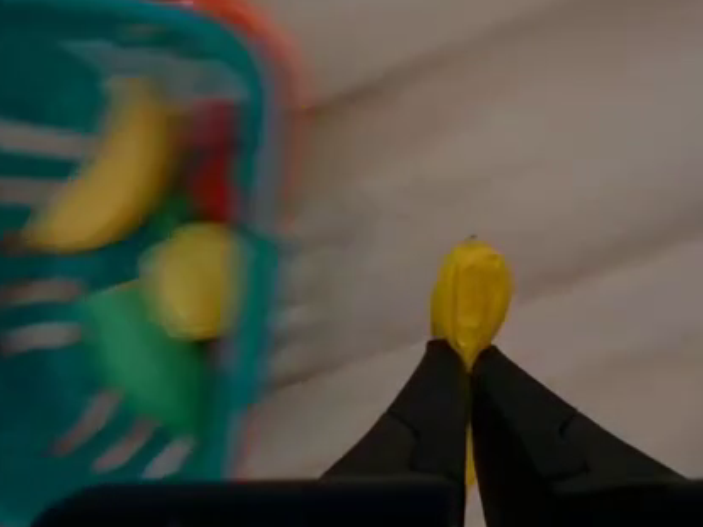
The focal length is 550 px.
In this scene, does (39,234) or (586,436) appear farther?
(39,234)

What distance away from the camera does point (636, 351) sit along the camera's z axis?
0.288 m

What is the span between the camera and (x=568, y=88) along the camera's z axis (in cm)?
27.8

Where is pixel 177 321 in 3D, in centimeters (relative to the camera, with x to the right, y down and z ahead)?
(-8.5, 2.9, 28.2)

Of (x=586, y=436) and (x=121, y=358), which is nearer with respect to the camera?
(x=586, y=436)

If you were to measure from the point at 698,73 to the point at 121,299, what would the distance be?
0.315 meters

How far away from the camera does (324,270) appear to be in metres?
0.307

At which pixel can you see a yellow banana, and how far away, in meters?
[105, 171], 0.281 meters

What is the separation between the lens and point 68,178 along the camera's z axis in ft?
1.010

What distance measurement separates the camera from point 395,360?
307 mm

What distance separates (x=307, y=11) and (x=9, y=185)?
18.1 centimetres

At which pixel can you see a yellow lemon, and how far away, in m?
[193, 282], 0.276 m

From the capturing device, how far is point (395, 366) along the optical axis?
308mm

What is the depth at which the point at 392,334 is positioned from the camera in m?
0.306

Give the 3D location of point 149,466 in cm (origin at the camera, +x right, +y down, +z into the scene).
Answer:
(-10.2, 10.4, 28.9)

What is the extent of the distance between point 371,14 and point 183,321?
18.3 centimetres

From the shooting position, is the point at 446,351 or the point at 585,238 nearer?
the point at 446,351

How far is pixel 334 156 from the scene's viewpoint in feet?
0.979

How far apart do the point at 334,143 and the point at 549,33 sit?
0.412 ft
